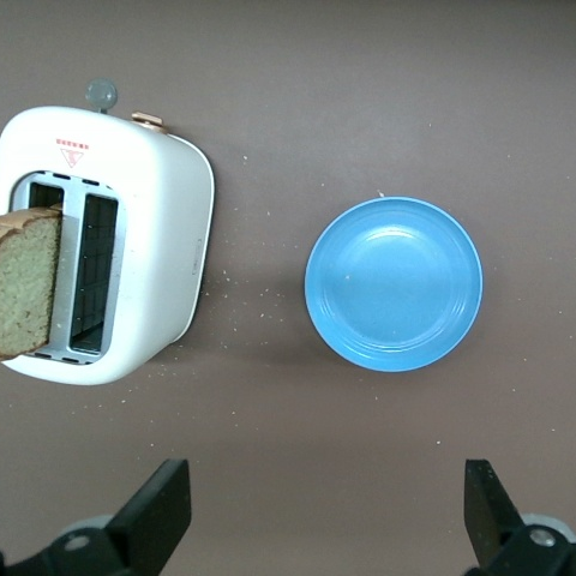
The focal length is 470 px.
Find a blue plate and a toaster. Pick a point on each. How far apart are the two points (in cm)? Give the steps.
Blue plate: at (395, 269), depth ≈ 53.1 cm
Toaster: at (133, 186), depth ≈ 35.5 cm
Difference across the image ≈ 22.1 cm
Depth difference = 53.1 - 35.5 = 17.6 cm
Straight-line distance = sqrt(difference across the image^2 + depth difference^2) = sqrt(22.1^2 + 17.6^2) = 28.3 cm
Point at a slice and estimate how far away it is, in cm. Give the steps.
Location: (13, 249)
Opposite edges: (15, 211), (15, 355)
Size in the image = 355 - 211 = 144 px
Real size ≈ 10.5 cm
Depth = focal length * real size / size in the image = 470 * 10.5 / 144 = 34.3 cm
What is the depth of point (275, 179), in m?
0.51
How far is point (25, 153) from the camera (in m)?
0.34
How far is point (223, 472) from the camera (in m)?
0.58
